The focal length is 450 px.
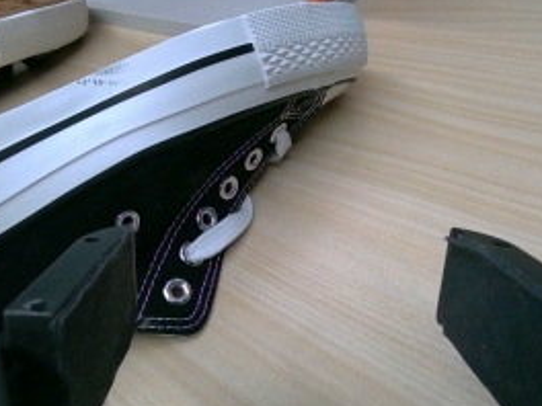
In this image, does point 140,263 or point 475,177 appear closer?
point 140,263

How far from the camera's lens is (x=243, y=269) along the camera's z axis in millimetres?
166

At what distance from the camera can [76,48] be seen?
33.4cm

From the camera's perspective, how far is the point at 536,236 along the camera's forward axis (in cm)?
15.7

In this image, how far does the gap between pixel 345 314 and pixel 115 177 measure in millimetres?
86

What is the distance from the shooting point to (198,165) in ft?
0.531

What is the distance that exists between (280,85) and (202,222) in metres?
0.058

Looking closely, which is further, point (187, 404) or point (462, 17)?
point (462, 17)

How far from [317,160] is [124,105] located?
0.092 metres

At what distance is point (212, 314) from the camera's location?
154 mm

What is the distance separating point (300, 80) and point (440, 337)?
10.1 cm

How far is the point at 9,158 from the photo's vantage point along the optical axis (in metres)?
0.125

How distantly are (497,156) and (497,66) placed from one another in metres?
0.068

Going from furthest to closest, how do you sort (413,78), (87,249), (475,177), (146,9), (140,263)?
(146,9)
(413,78)
(475,177)
(140,263)
(87,249)

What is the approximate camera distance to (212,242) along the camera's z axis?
0.166 m

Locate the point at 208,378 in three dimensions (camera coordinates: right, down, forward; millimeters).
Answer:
(-20, 56, 138)

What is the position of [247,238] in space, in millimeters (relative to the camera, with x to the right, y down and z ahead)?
(-10, 14, 177)

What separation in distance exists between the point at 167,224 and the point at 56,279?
9.1cm

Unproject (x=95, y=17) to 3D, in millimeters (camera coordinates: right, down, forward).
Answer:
(-144, -152, 361)

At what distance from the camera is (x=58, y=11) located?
0.296 m

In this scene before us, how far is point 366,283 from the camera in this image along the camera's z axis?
154 mm

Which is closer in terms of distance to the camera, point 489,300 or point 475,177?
point 489,300

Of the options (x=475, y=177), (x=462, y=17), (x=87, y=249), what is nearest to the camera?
(x=87, y=249)
